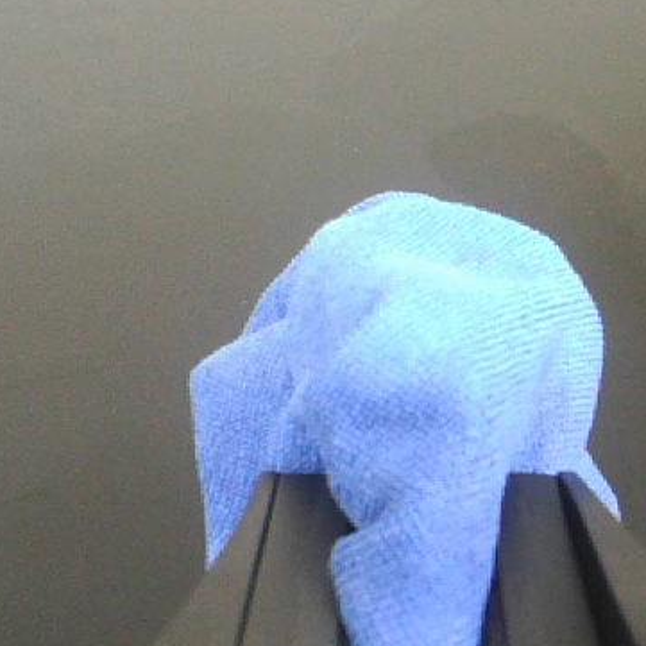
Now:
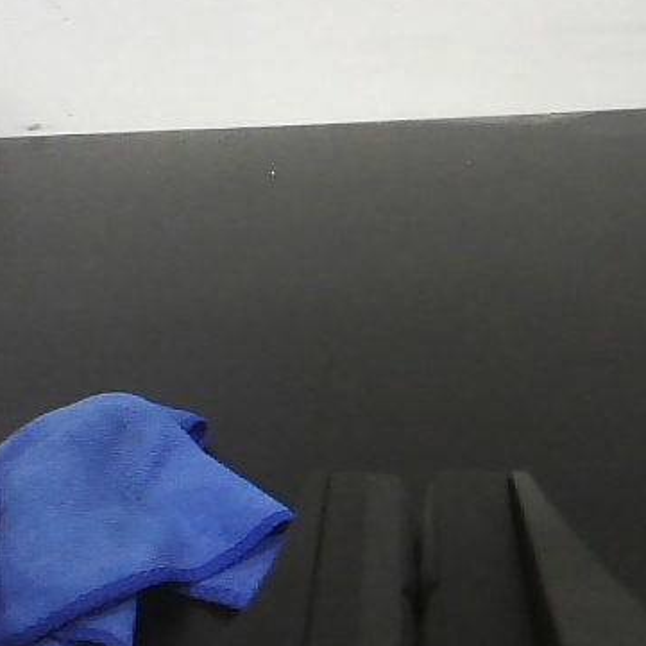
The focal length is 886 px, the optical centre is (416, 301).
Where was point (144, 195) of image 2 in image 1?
out of view
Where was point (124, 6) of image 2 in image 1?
out of view
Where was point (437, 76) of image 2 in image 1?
out of view
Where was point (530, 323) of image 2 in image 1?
[268, 215]
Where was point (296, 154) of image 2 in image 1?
out of view
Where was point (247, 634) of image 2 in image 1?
on the gripper
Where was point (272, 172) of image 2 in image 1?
out of view
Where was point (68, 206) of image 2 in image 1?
out of view
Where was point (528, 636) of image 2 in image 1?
on the gripper
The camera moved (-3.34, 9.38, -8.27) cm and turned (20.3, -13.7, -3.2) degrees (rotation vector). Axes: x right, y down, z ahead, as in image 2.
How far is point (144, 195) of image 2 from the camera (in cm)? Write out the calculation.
In image 1: out of view, so can't triangulate
Estimated depth ≈ 66.6 cm
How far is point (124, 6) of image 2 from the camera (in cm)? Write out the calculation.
In image 1: out of view, so can't triangulate
Estimated depth ≈ 76.3 cm
